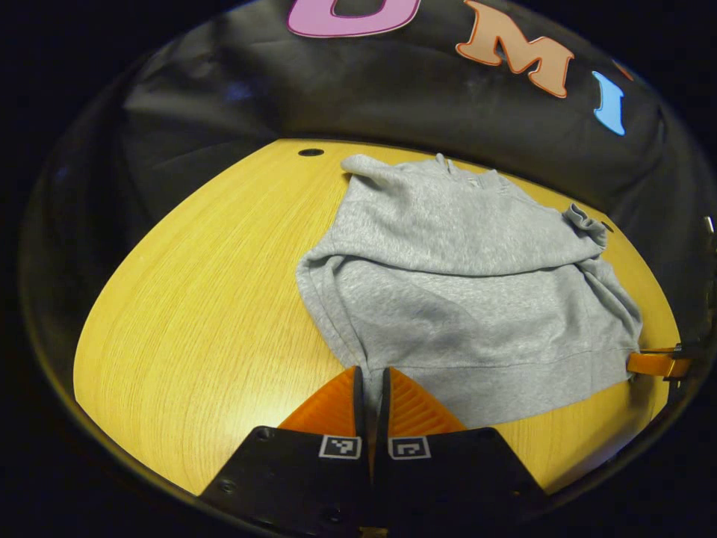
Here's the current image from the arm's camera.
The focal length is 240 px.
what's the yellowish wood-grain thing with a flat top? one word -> Table
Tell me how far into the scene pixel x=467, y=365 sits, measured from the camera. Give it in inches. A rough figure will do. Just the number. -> 5
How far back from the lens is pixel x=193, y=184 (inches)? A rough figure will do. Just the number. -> 19
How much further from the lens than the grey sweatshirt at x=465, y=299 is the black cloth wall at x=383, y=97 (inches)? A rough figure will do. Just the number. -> 8
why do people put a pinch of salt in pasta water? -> It seasons the pasta as it cooks.
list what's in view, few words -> Grey sweatshirt, wooden table, black cloth, colored letters, gripper fingers
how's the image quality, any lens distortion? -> It's reasonably sharp, with strong fisheye distortion and dark edges.
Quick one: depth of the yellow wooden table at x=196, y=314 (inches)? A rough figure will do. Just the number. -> 6
